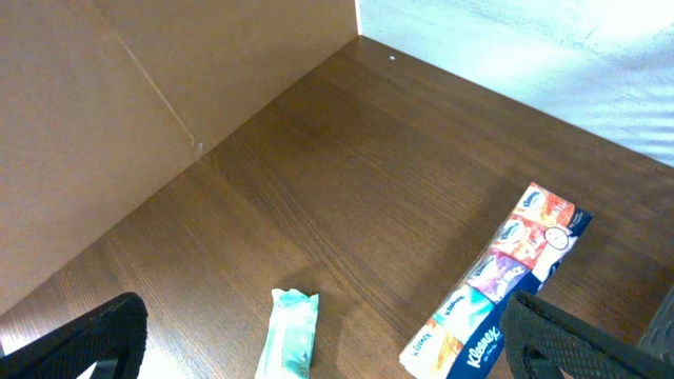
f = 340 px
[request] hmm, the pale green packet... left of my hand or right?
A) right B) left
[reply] B) left
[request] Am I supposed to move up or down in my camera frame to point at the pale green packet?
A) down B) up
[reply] A) down
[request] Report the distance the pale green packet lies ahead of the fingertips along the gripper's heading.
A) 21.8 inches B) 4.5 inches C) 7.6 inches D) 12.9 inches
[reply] C) 7.6 inches
